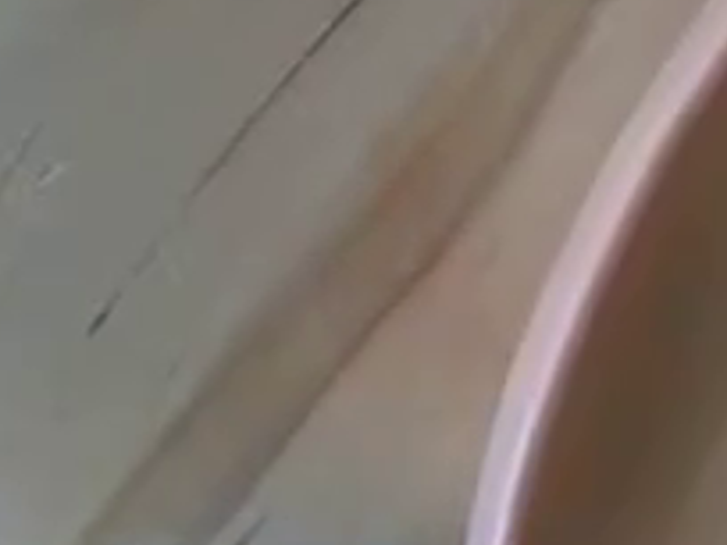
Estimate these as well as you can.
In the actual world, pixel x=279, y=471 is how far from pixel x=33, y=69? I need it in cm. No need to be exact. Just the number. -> 4
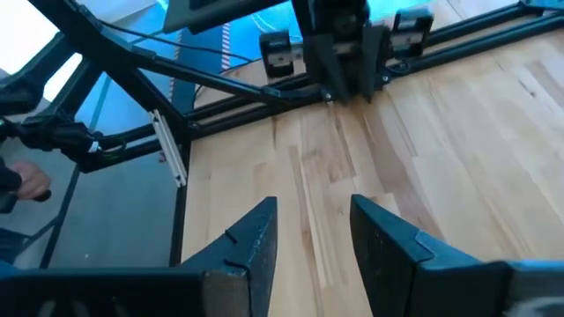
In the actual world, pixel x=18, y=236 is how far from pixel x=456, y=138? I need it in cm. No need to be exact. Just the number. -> 247
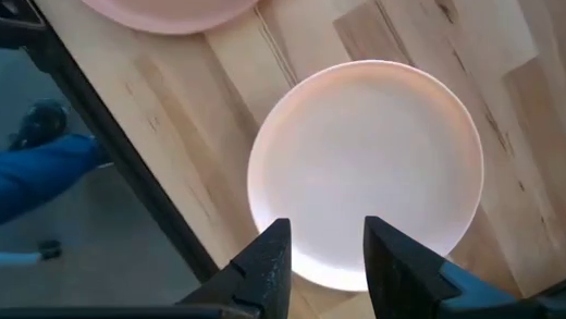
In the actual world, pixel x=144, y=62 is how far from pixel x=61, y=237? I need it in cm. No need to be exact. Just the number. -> 118
